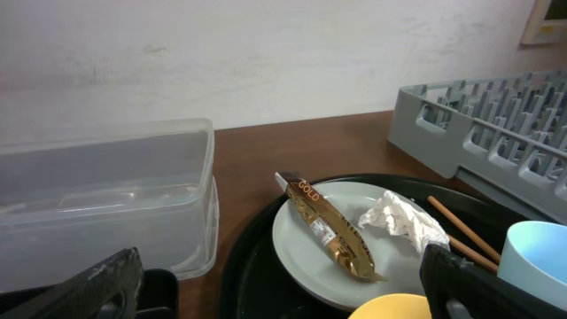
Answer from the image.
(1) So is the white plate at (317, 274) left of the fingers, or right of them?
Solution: Right.
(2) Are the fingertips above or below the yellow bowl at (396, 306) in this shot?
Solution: Above.
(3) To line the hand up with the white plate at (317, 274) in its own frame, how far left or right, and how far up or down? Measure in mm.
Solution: 34 millimetres right, then 161 millimetres down.
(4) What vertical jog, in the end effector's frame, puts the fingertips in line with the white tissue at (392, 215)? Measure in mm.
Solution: 126 millimetres down.
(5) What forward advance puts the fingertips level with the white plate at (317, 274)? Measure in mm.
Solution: About 142 millimetres.
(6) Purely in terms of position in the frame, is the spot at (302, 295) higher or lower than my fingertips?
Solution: Lower.
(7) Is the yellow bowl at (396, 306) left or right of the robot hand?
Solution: Right.
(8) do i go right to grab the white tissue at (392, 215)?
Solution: Yes.
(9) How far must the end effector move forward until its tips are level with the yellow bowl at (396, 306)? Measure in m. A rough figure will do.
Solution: About 0.08 metres.
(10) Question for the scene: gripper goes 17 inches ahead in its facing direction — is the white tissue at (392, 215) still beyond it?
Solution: No.
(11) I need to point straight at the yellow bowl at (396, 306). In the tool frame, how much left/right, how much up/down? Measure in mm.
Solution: 87 millimetres right, then 125 millimetres down.
